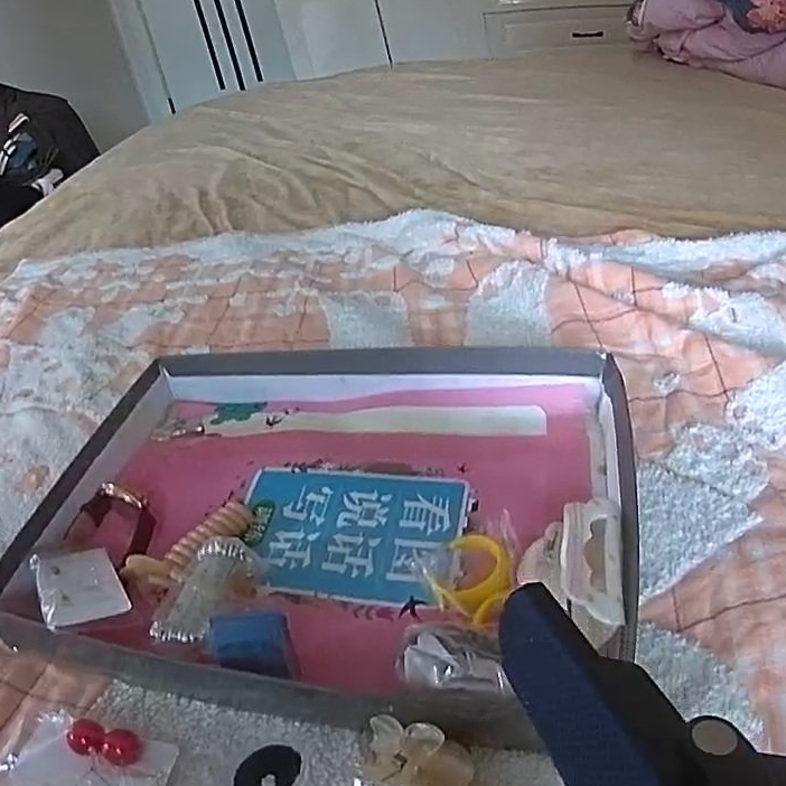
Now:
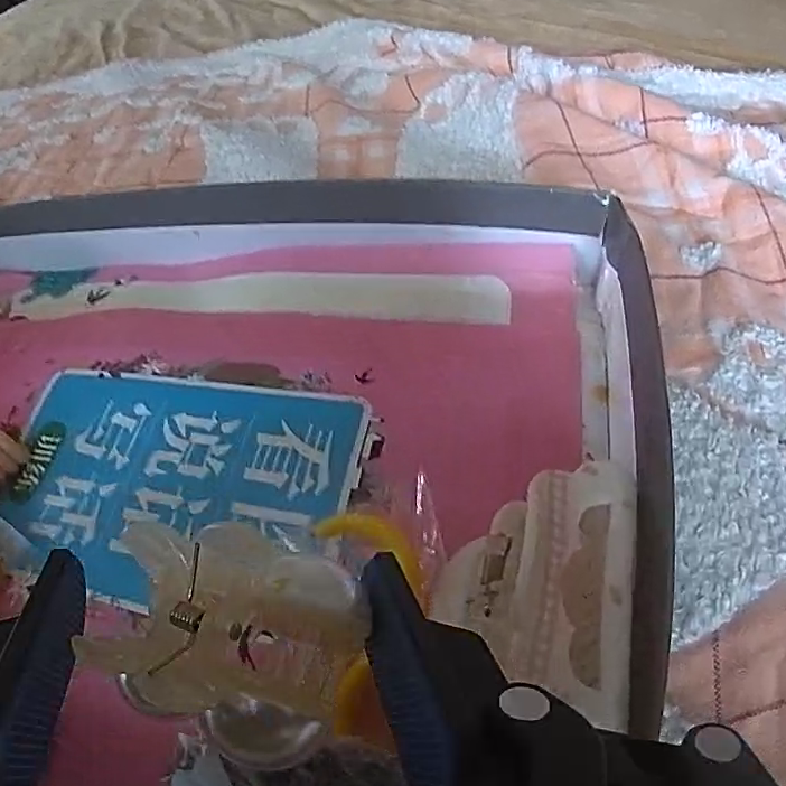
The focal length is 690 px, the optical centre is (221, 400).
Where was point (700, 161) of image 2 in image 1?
[670, 319]
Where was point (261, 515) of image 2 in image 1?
[412, 545]
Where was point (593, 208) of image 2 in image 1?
[596, 361]
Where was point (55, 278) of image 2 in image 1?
[234, 408]
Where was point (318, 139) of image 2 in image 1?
[408, 311]
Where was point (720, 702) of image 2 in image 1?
[679, 619]
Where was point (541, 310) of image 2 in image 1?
[565, 424]
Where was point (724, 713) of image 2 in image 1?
[682, 624]
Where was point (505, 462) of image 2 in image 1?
[548, 510]
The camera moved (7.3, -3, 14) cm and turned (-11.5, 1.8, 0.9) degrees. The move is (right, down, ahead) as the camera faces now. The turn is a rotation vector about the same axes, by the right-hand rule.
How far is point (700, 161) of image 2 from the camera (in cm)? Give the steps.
Same point in image 1: (670, 319)
Lens distortion: too large to triangulate
Depth by eye ≈ 23.6 cm
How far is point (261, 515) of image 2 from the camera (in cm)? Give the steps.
Same point in image 1: (412, 545)
Lens distortion: too large to triangulate
Depth by eye ≈ 19.5 cm
